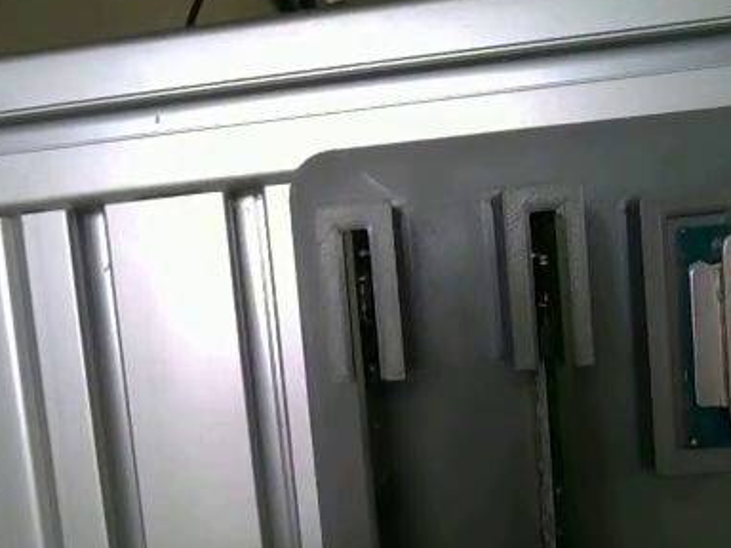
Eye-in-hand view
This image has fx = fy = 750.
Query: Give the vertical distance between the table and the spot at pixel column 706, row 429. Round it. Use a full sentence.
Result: Measured up from the table, the spot at pixel column 706, row 429 is at 2 cm.
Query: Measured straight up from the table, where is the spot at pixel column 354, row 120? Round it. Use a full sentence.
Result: Measured up from the table, the spot at pixel column 354, row 120 is at 0 cm.
